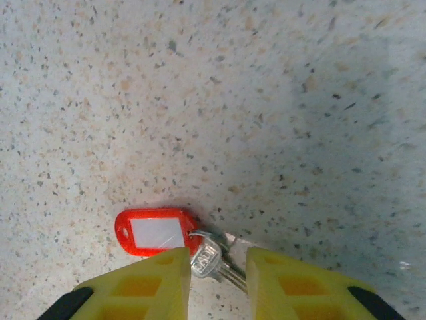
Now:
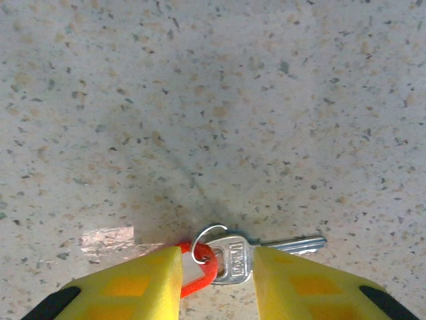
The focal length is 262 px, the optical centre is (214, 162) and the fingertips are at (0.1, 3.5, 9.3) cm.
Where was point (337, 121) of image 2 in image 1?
[225, 102]
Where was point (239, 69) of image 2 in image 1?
[137, 48]
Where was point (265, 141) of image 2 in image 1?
[160, 115]
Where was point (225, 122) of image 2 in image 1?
[129, 94]
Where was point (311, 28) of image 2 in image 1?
[195, 6]
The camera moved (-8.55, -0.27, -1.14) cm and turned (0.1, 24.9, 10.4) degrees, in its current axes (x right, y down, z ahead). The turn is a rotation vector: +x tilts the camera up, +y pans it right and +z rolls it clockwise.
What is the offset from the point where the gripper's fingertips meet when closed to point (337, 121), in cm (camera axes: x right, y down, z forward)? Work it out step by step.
Same point in image 1: (225, 102)
Lens distortion: small
With the camera's turn undone = (225, 102) rotated by (-0.1, -24.9, -10.4) degrees = (94, 107)
Disparity in x = 94 - 337 = -243 px
Pixels from centre = 94 - 214 = -120 px
Depth = (focal length * move right - pixels from centre * move ahead) / disparity = (262 * (-8.55) - (-120) * (-1.14)) / (-243) = (-2240.1 - 136.8) / (-243) = -2376.9 / (-243) = 9.8 cm
Right of the camera = (x - centre x) * depth / focal length = (337 - 214) * 9.8 / 262 = 4.6 cm
Down from the camera = (y - centre y) * depth / focal length = (121 - 162) * 9.8 / 262 = -1.5 cm
Offset = (right, down, depth) - fingertips = (4.6, -1.5, 9.8) - (0.1, 3.5, 9.3) = (4.5, -5.0, 0.5) cm
Would closing now pinch that exact spot? no
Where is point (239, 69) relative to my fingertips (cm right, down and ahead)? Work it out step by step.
Same point in image 1: (137, 48)
Lens distortion: small
With the camera's turn undone = (137, 48) rotated by (-0.1, -24.9, -10.4) degrees = (-44, 47)
Disparity in x = -44 - 239 = -283 px
Pixels from centre = -44 - 214 = -258 px
Depth = (focal length * move right - pixels from centre * move ahead) / disparity = (262 * (-8.55) - (-258) * (-1.14)) / (-283) = (-2240.1 - 294.12) / (-283) = -2534.22 / (-283) = 9.0 cm
Right of the camera = (x - centre x) * depth / focal length = (239 - 214) * 9.0 / 262 = 0.9 cm
Down from the camera = (y - centre y) * depth / focal length = (69 - 162) * 9.0 / 262 = -3.2 cm
Offset = (right, down, depth) - fingertips = (0.9, -3.2, 9.0) - (0.1, 3.5, 9.3) = (0.8, -6.7, -0.3) cm
Would closing now pinch that exact spot? no
